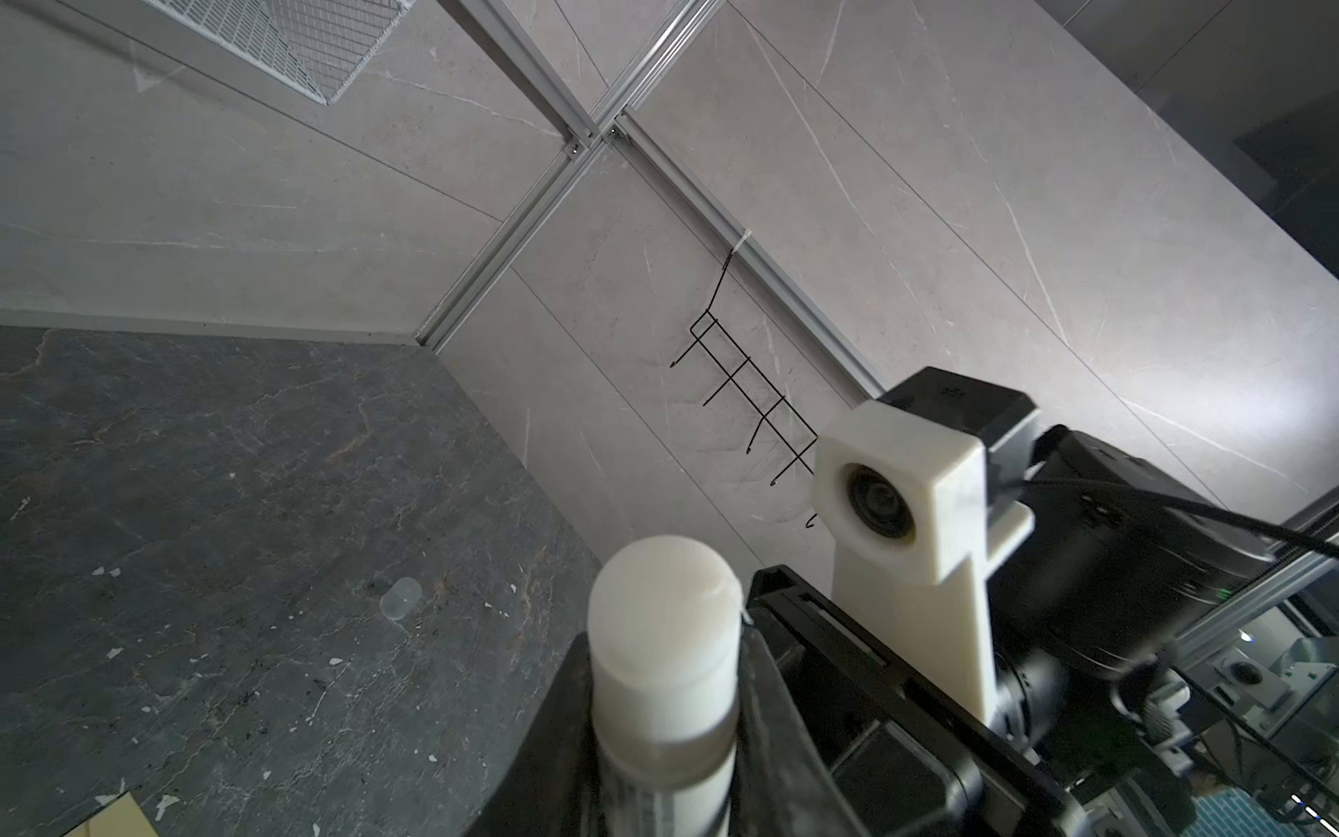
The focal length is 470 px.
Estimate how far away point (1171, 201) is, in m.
0.584
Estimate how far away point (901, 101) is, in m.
0.650
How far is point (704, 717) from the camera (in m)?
0.062
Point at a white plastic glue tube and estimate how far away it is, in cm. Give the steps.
Pixel: (667, 597)
Edge pixels: (593, 686), (736, 686)
Apparent size = 736 - 593 = 143 px
Actual size ≈ 2.0 cm
Distance from the camera = focal length × actual size / apparent size = 470 × 2.0 / 143 = 6.6 cm
